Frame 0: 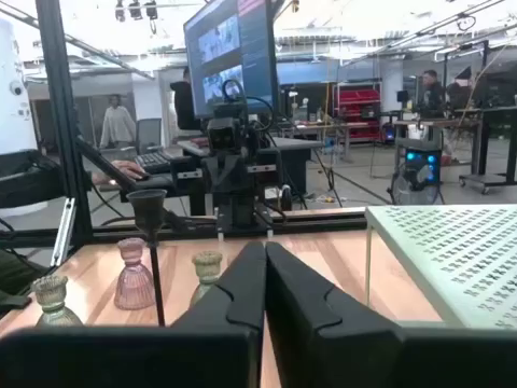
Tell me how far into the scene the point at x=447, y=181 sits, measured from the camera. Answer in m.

4.29 m

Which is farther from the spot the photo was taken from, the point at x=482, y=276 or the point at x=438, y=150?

the point at x=438, y=150

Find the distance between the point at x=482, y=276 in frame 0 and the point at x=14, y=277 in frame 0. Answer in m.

0.72 m

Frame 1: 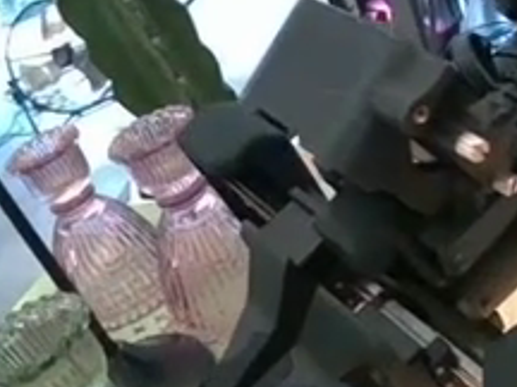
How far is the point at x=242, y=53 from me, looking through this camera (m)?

3.46 m

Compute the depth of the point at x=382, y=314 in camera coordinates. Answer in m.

0.22 m

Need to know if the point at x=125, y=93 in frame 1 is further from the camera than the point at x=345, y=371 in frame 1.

yep

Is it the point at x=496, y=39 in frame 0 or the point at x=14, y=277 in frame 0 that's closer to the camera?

the point at x=14, y=277 in frame 0

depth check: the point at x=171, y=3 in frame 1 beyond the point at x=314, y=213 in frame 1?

yep

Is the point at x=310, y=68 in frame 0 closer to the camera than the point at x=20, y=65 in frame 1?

nope

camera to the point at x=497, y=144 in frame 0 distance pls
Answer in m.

4.75 m

